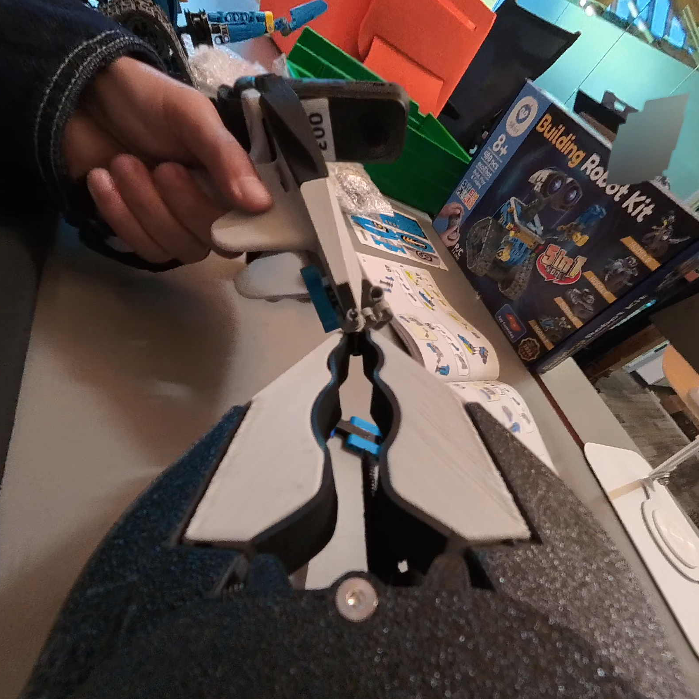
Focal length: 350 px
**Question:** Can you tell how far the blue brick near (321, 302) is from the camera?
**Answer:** 16.7 centimetres.

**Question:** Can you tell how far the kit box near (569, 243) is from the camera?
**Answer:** 43.0 centimetres.

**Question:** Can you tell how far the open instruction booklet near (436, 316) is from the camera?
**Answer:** 41.2 centimetres.

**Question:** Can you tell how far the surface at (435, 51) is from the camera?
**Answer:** 67.0 centimetres.

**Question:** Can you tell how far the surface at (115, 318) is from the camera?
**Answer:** 21.7 centimetres.

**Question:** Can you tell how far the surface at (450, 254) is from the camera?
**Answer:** 59.7 centimetres.

